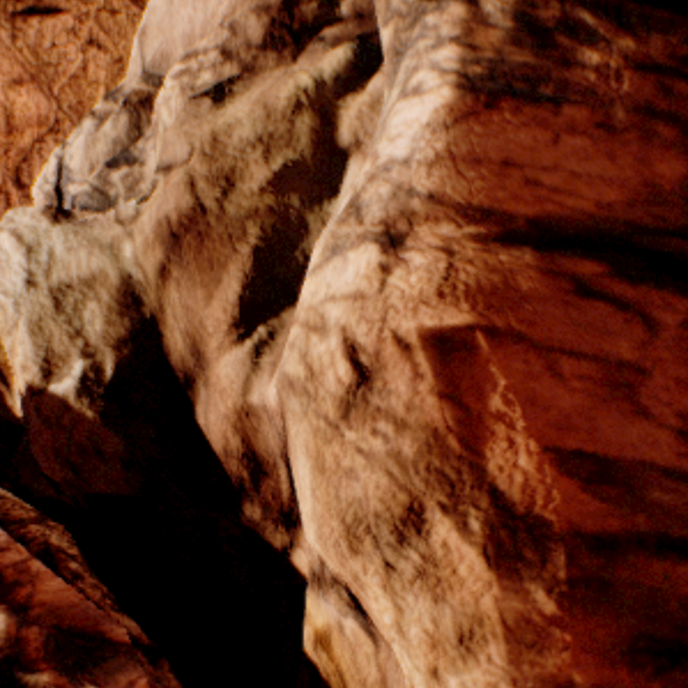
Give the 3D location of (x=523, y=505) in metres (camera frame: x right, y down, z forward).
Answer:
(1.06, 0.97, 4.27)

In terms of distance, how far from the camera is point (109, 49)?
30221 millimetres

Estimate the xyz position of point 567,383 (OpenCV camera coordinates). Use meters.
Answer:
(1.36, 0.27, 4.57)

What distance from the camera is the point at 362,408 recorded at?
15.6 ft

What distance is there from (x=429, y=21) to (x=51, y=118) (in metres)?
25.8

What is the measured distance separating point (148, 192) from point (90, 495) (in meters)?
3.92

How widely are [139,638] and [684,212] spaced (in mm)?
6512

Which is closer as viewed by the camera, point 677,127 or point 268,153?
point 677,127

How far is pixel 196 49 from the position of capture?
36.0 ft

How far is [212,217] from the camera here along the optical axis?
317 inches

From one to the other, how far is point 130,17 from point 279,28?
2358cm

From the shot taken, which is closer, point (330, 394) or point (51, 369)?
point (330, 394)

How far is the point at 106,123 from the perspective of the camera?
13686 millimetres

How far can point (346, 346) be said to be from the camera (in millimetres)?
4813

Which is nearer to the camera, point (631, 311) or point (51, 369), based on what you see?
point (631, 311)

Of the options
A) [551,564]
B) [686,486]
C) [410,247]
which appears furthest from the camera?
[410,247]

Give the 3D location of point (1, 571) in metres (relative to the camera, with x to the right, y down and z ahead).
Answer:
(-2.48, 1.65, 5.03)

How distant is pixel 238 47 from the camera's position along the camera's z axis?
10.1m

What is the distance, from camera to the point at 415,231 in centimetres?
527

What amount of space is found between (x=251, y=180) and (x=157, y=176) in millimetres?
1759

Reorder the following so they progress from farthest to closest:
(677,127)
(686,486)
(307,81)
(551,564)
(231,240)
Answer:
(307,81), (231,240), (677,127), (686,486), (551,564)

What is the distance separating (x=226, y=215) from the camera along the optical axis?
26.2ft

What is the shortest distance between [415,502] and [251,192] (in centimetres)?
446
